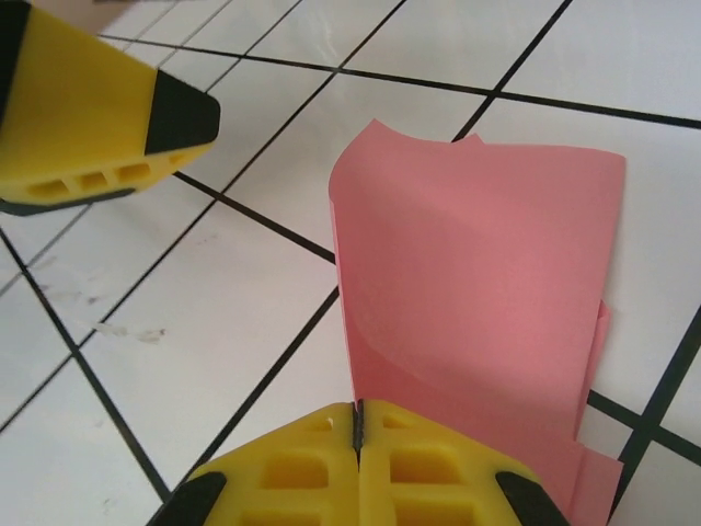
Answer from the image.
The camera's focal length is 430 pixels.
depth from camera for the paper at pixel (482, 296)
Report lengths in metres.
~0.135 meters
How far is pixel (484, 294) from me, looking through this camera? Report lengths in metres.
~0.136 meters
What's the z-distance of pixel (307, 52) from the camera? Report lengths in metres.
~0.274 meters
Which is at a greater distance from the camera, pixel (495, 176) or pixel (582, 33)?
Pixel (582, 33)
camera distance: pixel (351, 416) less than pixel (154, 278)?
Yes
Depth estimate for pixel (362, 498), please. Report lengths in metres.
~0.058 meters
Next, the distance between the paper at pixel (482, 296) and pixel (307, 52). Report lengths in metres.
~0.213 meters
